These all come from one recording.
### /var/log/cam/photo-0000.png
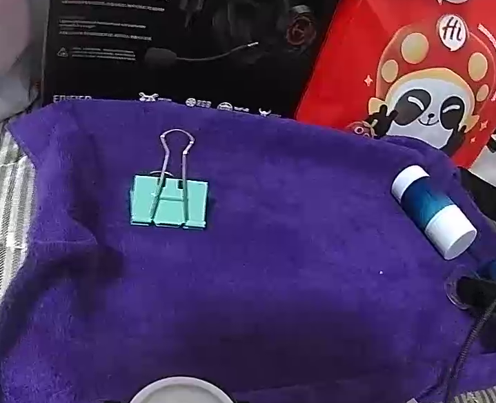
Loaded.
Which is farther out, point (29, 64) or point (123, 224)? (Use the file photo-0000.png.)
Point (29, 64)
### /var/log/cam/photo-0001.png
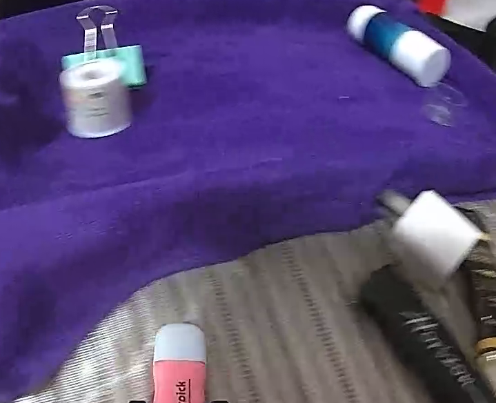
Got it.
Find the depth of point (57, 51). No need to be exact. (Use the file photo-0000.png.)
27 centimeters
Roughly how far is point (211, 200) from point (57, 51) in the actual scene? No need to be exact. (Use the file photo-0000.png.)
15 centimeters
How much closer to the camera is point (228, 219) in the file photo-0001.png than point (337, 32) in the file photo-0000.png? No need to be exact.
17 centimeters
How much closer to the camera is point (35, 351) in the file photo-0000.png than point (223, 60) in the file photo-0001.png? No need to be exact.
15 centimeters
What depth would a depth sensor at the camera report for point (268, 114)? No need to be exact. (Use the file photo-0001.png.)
23 centimeters
